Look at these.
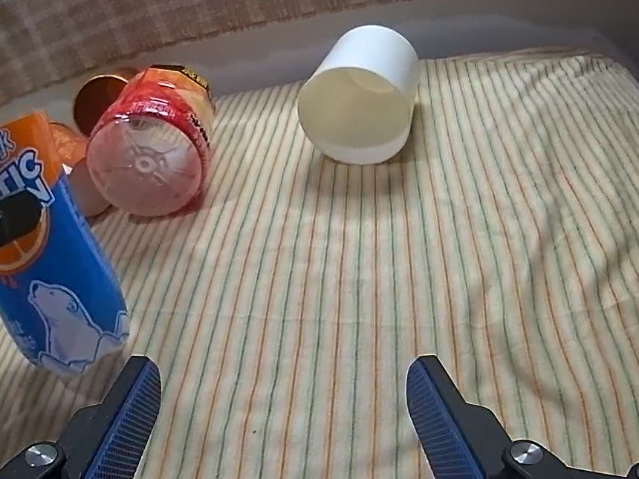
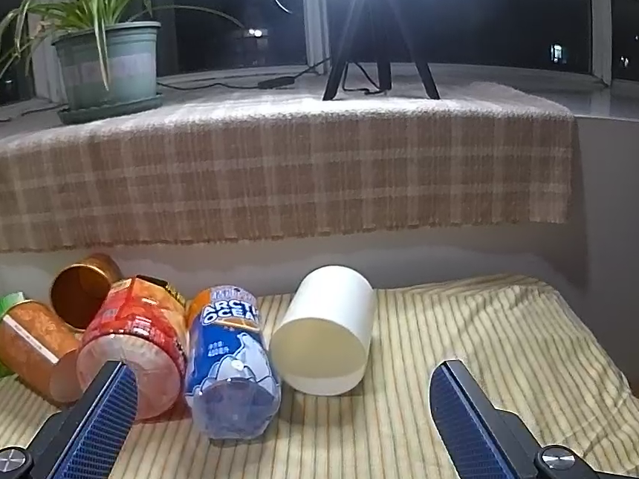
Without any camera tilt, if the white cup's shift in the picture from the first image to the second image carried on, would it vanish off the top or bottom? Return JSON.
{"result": "bottom"}
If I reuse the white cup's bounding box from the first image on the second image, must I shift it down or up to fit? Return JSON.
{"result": "down"}
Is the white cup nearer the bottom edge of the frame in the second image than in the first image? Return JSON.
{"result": "yes"}
